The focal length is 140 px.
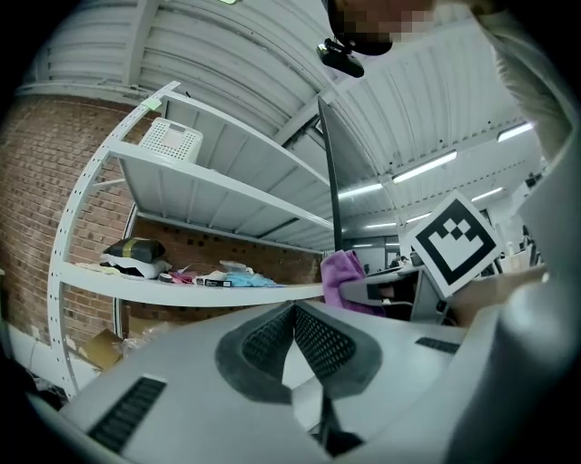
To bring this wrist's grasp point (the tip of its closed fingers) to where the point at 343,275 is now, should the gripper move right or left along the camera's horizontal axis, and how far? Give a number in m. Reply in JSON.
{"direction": "right", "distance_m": 0.072}

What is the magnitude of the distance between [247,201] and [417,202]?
15.263 feet

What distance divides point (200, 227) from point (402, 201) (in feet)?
14.689

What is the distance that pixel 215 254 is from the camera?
3.237 ft

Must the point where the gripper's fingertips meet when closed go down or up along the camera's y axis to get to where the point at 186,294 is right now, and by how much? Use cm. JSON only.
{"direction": "down", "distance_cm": 11.4}

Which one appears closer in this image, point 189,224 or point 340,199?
point 340,199

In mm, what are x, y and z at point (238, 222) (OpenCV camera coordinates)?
(-354, -78, 903)

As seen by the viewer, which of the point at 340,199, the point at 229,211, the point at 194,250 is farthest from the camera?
the point at 194,250

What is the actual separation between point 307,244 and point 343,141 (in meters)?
1.185

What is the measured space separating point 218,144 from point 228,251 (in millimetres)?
791

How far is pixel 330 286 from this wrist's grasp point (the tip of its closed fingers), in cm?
11.4

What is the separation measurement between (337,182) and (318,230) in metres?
0.790

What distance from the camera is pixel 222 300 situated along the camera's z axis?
0.374 m

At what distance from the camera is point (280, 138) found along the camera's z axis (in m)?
1.504

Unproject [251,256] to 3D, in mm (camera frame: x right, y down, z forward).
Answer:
(-342, 206, 1194)

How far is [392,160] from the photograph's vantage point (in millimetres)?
1938

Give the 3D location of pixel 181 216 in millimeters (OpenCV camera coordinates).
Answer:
(-708, -116, 753)

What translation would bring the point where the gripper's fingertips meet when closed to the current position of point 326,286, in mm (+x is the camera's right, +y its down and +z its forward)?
(50, 32, 100)

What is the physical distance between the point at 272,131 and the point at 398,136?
1839 mm

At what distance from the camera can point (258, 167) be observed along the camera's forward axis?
3.108ft

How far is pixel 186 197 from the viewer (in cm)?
56.8

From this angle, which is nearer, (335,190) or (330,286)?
(330,286)

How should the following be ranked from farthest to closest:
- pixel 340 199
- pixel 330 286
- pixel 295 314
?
pixel 340 199 > pixel 330 286 > pixel 295 314

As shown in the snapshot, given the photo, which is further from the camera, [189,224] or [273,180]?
[273,180]

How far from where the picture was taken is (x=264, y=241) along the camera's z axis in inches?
49.31

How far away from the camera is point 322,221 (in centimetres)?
90.0

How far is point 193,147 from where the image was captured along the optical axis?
46.1 cm
